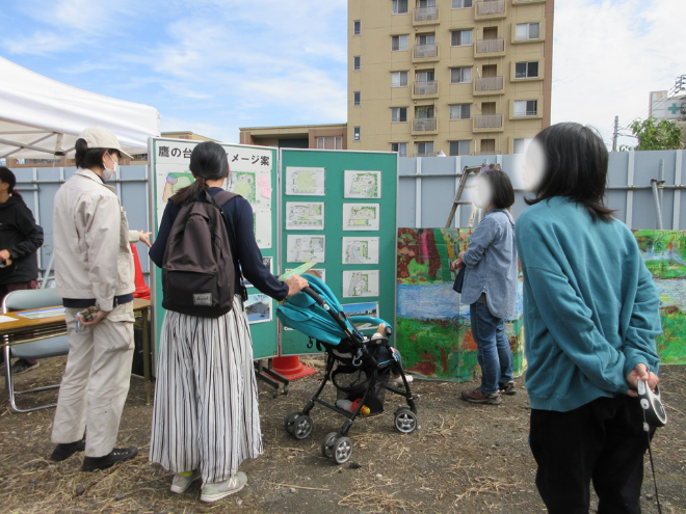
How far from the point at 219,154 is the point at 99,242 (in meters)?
0.92

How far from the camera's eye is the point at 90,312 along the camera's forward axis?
265cm

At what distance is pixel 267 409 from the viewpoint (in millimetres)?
3898

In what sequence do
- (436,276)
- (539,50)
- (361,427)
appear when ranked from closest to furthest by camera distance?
(361,427), (436,276), (539,50)

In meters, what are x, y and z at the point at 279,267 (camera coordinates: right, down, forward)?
(-0.63, 0.10, 4.38)

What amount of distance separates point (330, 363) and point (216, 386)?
112 cm

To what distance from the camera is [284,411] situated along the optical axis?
152 inches

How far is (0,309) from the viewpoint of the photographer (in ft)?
14.3

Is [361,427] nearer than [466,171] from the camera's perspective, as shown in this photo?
Yes

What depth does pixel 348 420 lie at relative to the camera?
3.09 m

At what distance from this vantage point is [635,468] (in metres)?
1.52

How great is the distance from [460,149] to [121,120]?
97.9 feet

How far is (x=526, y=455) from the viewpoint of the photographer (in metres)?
3.05

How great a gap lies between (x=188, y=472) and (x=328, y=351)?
1.16 metres

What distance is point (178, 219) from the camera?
225 centimetres

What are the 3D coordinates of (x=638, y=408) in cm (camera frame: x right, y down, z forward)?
(98, 50, 148)

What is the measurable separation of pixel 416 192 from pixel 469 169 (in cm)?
354

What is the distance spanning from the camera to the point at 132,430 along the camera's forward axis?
3459mm

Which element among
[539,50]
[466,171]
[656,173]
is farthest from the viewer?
[539,50]

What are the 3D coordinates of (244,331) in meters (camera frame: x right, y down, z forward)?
(-0.55, 0.42, 2.47)

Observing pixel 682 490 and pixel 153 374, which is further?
pixel 153 374

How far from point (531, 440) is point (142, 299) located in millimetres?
3744
